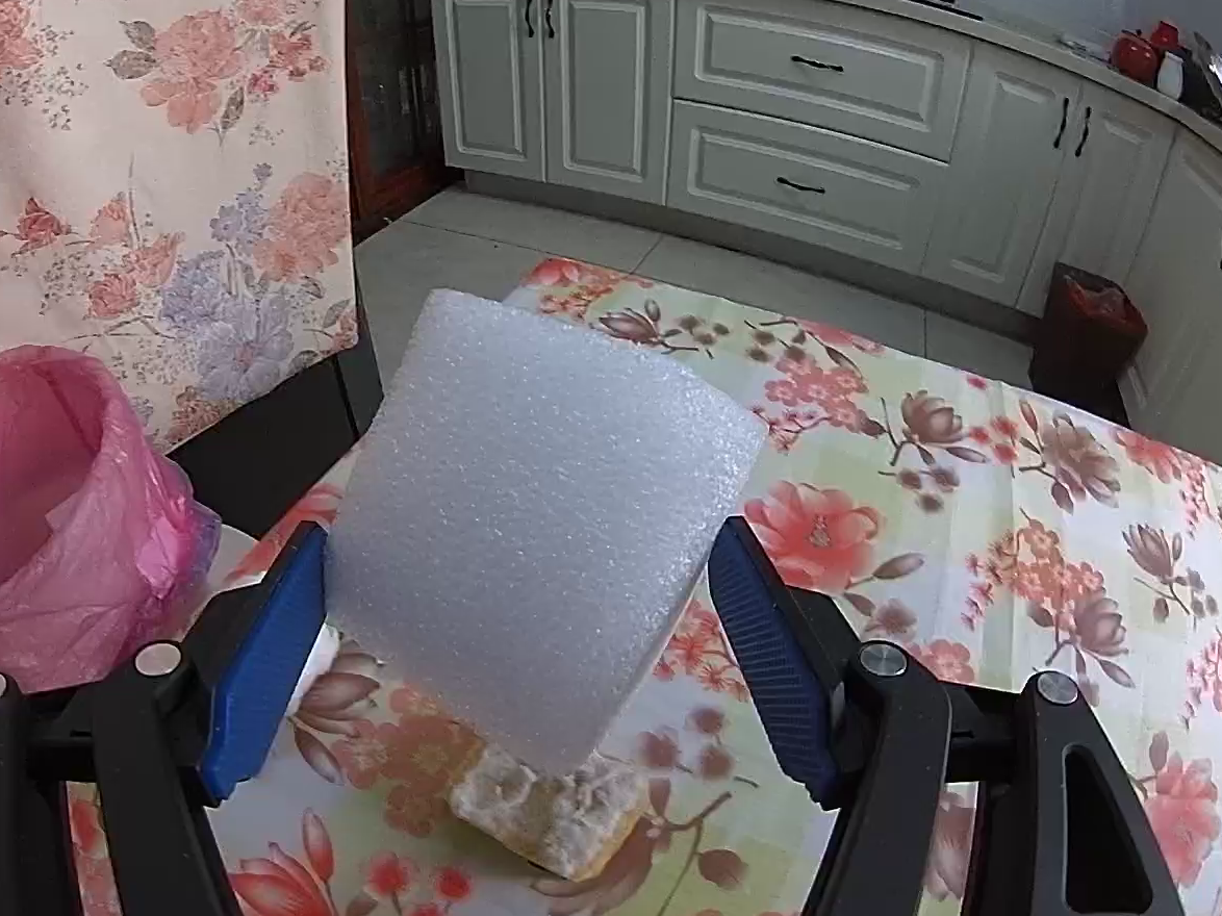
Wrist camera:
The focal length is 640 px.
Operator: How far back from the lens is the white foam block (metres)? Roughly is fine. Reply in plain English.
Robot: I'd estimate 0.10 meters.
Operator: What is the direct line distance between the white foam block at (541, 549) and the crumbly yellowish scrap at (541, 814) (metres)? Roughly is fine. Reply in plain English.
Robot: About 0.15 meters.
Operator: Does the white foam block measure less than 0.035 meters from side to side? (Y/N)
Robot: N
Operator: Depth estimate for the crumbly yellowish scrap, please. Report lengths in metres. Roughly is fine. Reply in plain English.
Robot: Depth: 0.19 meters.
